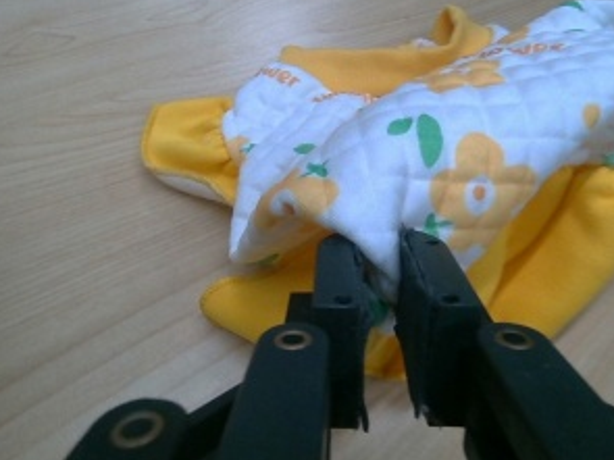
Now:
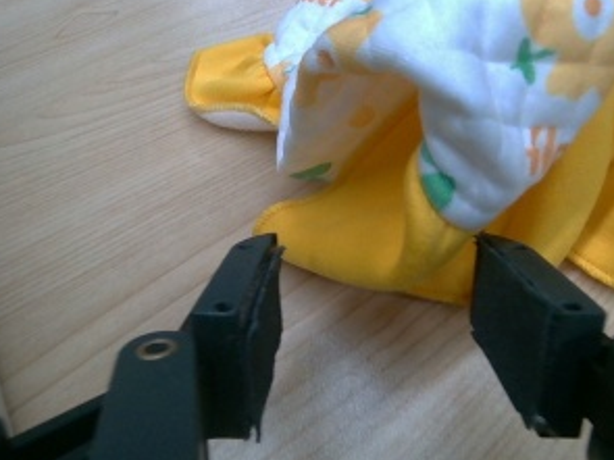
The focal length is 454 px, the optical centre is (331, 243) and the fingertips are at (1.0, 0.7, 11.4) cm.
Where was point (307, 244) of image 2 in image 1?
[247, 317]
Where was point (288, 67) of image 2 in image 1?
[245, 145]
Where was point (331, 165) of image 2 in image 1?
[277, 256]
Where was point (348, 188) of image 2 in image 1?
[288, 272]
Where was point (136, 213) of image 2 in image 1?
[84, 261]
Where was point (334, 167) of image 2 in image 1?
[279, 257]
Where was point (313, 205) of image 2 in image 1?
[257, 282]
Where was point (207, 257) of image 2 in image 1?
[152, 312]
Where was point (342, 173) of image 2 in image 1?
[284, 259]
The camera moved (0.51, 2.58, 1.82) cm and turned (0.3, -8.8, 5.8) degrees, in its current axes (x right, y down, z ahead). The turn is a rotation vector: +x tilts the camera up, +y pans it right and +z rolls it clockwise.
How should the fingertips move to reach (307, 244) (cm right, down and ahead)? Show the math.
Same point in image 1: (247, 317)
Lens distortion: small
Corrected for the turn = (247, 317) rotated by (-0.3, 8.8, -5.8) degrees = (325, 323)
Shift in y = 323 − 244 = 79 px
Pixels from centre = 323 − 243 = 80 px
Depth = (focal length × move down − pixels from centre × move ahead) ÷ shift = (454 × 2.58 − 80 × 1.82) ÷ 79 = (1171.32 − 145.6) ÷ 79 = 1025.72 ÷ 79 = 13.0 cm
Right of the camera = (x − centre x) × depth ÷ focal length = (307 − 331) × 13.0 ÷ 454 = -0.7 cm
Down from the camera = (y − centre y) × depth ÷ focal length = (244 − 243) × 13.0 ÷ 454 = 0.0 cm
Offset = (right, down, depth) − fingertips = (-0.7, 0.0, 13.0) − (1.0, 0.7, 11.4) = (-1.7, -0.7, 1.6) cm
Between the fingers? no
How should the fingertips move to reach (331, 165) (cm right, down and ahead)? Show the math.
Same point in image 1: (277, 256)
Lens distortion: small
Corrected for the turn = (277, 256) rotated by (-0.3, 8.8, -5.8) degrees = (349, 260)
Shift in y = 260 − 165 = 95 px
Pixels from centre = 260 − 243 = 17 px
Depth = (focal length × move down − pixels from centre × move ahead) ÷ shift = (454 × 2.58 − 17 × 1.82) ÷ 95 = (1171.32 − 30.94) ÷ 95 = 1140.38 ÷ 95 = 12.0 cm
Right of the camera = (x − centre x) × depth ÷ focal length = (331 − 331) × 12.0 ÷ 454 = 0.0 cm
Down from the camera = (y − centre y) × depth ÷ focal length = (165 − 243) × 12.0 ÷ 454 = -2.1 cm
Offset = (right, down, depth) − fingertips = (0.0, -2.1, 12.0) − (1.0, 0.7, 11.4) = (-1.0, -2.8, 0.6) cm
Between the fingers? no
